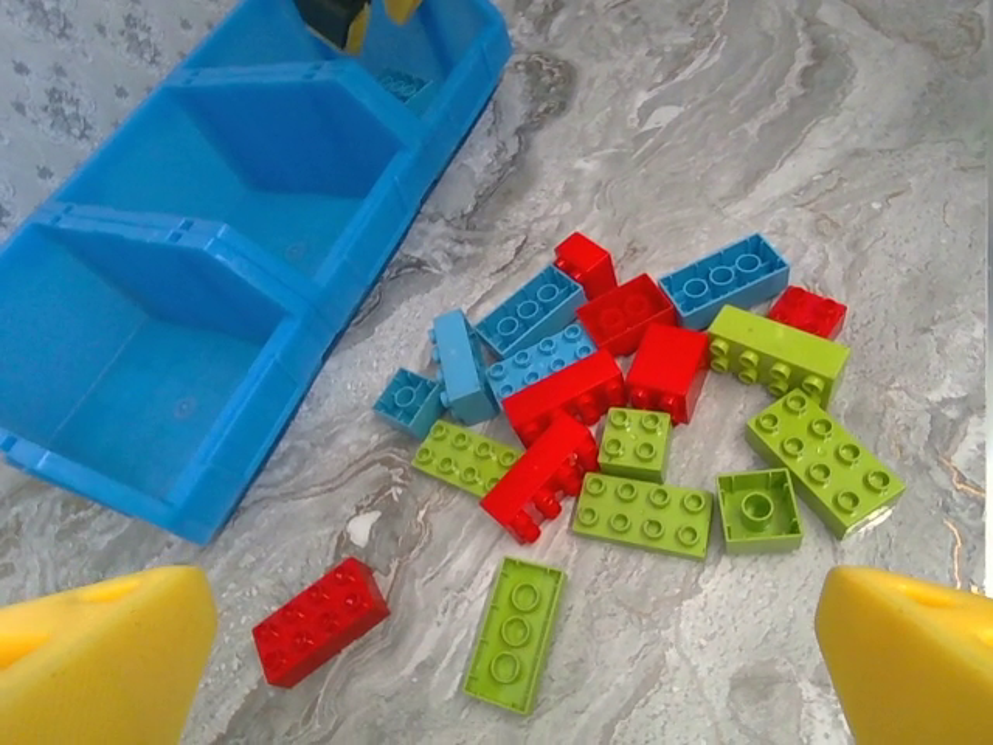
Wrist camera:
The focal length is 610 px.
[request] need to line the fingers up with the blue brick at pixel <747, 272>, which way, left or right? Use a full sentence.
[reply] For alignment with the blue brick at pixel <747, 272>, the direction of travel is right.
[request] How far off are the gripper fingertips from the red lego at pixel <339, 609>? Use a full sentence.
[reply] Distance from the claw tips to the red lego at pixel <339, 609> is estimated at 243 mm.
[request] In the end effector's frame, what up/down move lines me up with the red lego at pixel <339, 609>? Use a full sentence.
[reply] The up/down offset of the red lego at pixel <339, 609> from the tool axis, in the gripper's frame, is 166 mm down.
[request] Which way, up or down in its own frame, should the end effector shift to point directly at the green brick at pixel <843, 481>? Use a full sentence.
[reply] For pointing at the green brick at pixel <843, 481>, the required vertical shift in the end effector's frame is down.
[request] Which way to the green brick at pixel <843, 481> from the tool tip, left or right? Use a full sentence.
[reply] To bring the tool in line with the green brick at pixel <843, 481>, nudge it right.
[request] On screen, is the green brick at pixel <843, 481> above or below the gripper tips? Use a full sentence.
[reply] The green brick at pixel <843, 481> appears above the gripper tips in the image.
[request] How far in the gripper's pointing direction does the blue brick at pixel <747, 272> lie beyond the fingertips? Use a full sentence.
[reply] Ignoring sideways offset, the blue brick at pixel <747, 272> is ahead of the fingertips along the gripper's pointing direction by 258 mm.
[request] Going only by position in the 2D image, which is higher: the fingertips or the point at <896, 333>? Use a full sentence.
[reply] The point at <896, 333> is higher in the 2D image.
